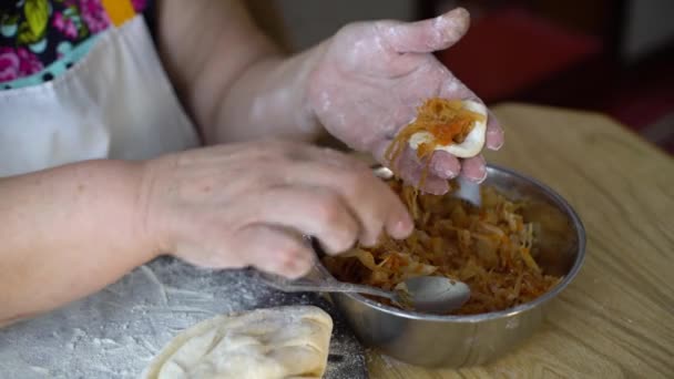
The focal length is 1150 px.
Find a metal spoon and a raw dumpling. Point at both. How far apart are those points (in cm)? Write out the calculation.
Metal spoon: at (402, 294), depth ≈ 78.9 cm
Raw dumpling: at (467, 143), depth ≈ 80.6 cm
Difference across the image ≈ 11.4 cm
Depth difference = 80.6 − 78.9 = 1.7 cm
Total distance = √(difference across the image² + depth difference²) = √(11.4² + 1.7²) = 11.5 cm
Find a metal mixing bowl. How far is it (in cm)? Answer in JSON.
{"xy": [477, 327], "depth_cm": 74.3}
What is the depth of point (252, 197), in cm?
70.2
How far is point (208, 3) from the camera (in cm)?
102.0
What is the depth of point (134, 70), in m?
0.974
